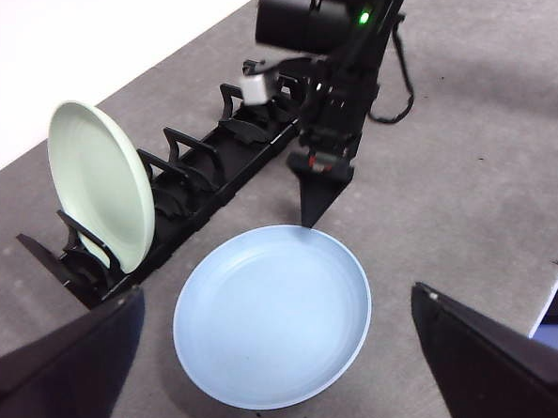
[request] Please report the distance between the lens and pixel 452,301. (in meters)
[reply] Somewhere near 0.115 m.
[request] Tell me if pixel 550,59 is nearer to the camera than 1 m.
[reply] Yes.
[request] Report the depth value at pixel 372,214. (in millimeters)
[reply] Close to 501 mm.
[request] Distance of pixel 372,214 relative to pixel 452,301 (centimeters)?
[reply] About 39.1 cm.
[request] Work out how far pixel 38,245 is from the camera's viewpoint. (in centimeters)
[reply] I'd say 48.4 cm.
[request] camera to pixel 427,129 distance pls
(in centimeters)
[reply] Around 57.7 cm.
